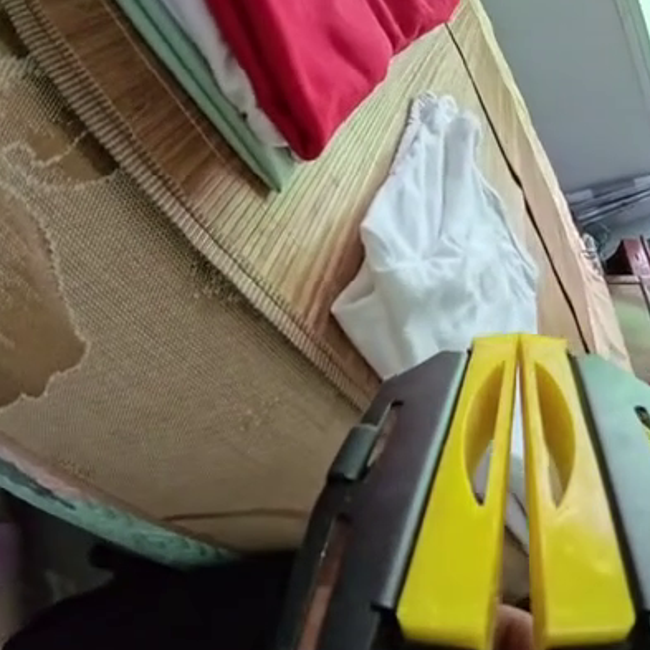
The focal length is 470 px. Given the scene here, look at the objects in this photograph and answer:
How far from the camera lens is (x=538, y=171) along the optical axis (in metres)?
1.609

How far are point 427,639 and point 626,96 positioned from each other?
3.396 m

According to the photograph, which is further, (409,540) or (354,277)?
(354,277)

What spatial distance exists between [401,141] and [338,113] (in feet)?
0.850

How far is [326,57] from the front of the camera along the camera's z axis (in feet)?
0.883

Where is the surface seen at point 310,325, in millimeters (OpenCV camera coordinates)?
(-9, 0, 276)

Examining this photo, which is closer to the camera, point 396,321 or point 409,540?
point 409,540

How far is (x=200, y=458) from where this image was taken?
0.292m

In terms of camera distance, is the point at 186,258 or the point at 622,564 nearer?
the point at 622,564

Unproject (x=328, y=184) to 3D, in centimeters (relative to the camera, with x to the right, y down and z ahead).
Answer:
(-0.1, -10.2, 34.2)

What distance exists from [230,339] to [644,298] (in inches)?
108.82

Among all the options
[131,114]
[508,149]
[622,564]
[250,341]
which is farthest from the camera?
[508,149]

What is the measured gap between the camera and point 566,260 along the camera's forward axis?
157.7cm

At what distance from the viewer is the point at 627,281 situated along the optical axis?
95.11 inches

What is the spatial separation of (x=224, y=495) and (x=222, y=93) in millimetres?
248

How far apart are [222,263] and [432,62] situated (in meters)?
0.681

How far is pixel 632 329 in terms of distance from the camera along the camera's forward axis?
2.177 m

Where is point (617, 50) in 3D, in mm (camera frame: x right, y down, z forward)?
(1656, -1788, 2226)

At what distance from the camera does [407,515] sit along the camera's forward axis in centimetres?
7.5

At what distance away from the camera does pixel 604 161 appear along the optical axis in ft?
9.145

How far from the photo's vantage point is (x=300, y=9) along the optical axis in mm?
264

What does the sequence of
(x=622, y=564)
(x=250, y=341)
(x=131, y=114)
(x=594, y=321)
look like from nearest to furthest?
(x=622, y=564) < (x=131, y=114) < (x=250, y=341) < (x=594, y=321)

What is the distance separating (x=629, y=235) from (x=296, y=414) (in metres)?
3.539
